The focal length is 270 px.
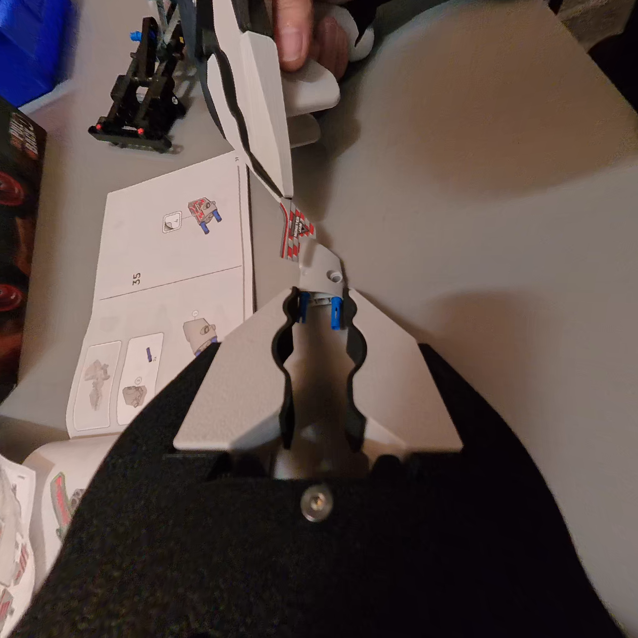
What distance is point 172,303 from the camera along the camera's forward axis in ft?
0.593

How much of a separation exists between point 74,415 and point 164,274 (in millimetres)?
106

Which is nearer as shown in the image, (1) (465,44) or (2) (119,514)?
(2) (119,514)

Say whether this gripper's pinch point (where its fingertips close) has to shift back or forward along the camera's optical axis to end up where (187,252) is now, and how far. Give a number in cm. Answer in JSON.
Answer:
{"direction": "forward", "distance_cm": 3.8}

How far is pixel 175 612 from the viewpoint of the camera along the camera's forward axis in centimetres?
3.8

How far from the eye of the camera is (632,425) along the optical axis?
0.363ft

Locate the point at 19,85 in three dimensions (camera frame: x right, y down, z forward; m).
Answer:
(-0.318, -0.248, 0.284)

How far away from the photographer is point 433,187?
16.0cm

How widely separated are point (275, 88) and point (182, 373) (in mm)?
132

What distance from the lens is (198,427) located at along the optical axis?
0.220 ft

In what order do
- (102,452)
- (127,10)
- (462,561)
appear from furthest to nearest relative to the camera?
(127,10)
(102,452)
(462,561)

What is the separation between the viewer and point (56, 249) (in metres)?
0.225

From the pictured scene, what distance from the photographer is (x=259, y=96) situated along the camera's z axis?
12.3 centimetres

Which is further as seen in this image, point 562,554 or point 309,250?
point 309,250

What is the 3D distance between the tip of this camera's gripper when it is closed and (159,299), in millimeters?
114

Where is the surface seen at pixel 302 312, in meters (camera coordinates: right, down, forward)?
(-0.009, -0.004, 0.150)

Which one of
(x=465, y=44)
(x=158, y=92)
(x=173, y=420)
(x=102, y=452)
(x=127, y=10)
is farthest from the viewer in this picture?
(x=127, y=10)

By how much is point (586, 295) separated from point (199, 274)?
0.711ft

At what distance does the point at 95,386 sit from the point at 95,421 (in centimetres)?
2.2

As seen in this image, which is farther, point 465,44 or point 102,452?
point 465,44

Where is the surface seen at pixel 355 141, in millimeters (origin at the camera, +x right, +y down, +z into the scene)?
(25, -121, 182)

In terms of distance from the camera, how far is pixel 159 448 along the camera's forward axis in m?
0.063

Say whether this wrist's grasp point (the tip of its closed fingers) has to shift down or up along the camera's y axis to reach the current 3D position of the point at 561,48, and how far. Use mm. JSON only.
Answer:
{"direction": "up", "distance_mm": 151}

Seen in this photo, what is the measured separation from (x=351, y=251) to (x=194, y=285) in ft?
0.349

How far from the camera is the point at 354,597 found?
1.56 inches

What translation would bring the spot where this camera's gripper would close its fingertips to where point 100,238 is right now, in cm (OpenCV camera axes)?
(-17.6, -5.1, 6.3)

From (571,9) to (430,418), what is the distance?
185.1 cm
